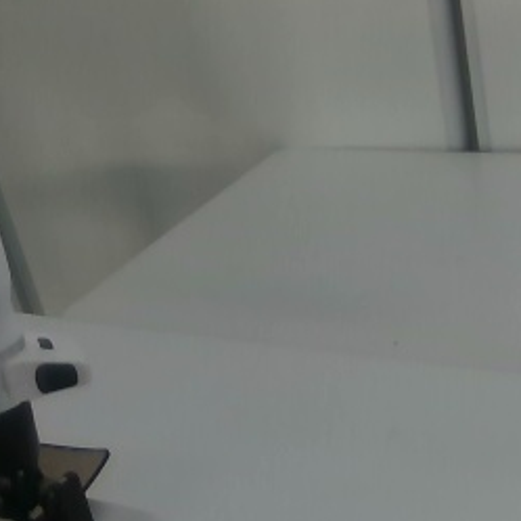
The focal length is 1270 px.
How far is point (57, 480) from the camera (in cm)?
100.3
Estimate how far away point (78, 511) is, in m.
1.02
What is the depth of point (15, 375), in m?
0.96
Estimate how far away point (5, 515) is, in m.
1.03
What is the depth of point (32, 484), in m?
1.01
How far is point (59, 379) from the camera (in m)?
0.98
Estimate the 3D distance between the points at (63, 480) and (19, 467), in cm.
3.5
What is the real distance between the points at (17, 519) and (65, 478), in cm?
5.6
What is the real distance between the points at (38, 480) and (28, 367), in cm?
10.0
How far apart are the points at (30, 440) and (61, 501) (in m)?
0.06
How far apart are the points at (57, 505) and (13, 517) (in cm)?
4.6
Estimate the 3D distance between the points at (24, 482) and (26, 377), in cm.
9.1
